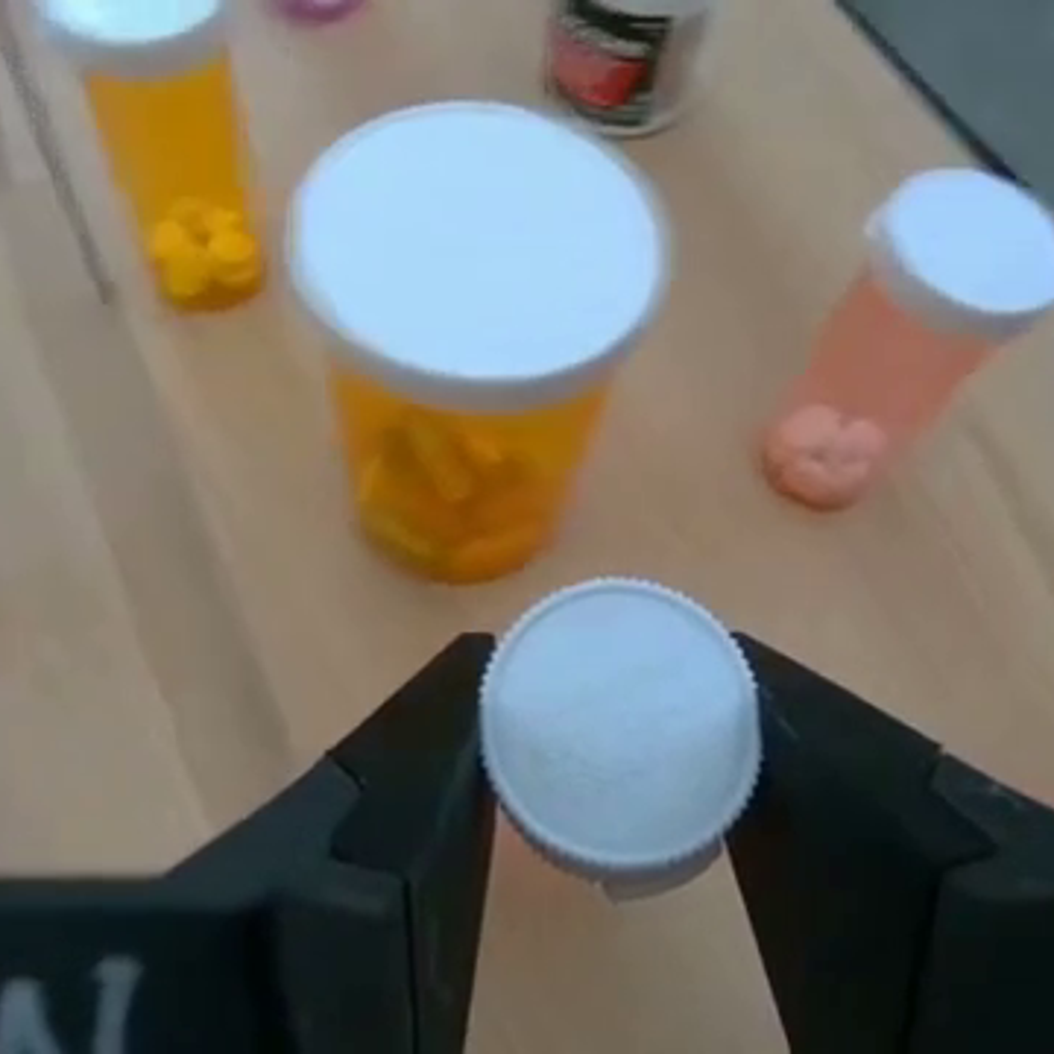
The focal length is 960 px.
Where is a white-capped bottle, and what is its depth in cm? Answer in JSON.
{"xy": [613, 730], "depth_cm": 8.8}
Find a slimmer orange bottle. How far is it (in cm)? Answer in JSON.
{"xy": [165, 147], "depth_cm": 15.2}
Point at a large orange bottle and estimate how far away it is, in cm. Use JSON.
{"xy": [472, 341], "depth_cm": 10.8}
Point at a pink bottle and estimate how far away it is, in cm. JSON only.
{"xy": [917, 329], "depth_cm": 13.4}
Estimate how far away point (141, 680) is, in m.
0.30
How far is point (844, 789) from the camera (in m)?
0.07
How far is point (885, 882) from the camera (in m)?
0.07
